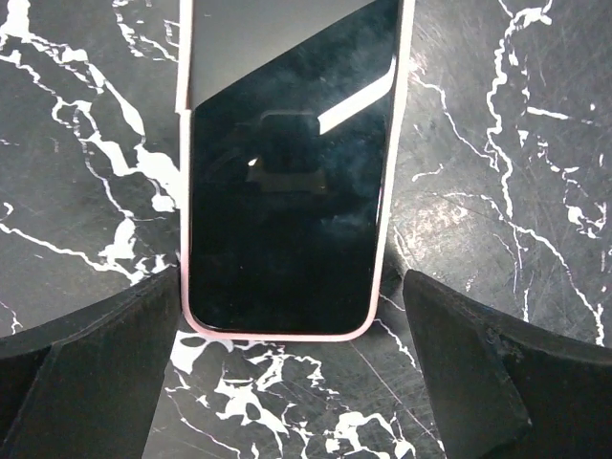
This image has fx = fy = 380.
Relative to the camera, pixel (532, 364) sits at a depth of 0.07 m.
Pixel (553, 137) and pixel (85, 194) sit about 0.18 m from each other.
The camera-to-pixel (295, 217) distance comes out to 0.14 m.
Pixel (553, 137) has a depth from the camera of 0.15 m.
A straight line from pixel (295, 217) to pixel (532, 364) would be 0.09 m long.
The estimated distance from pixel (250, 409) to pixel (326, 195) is 0.10 m.
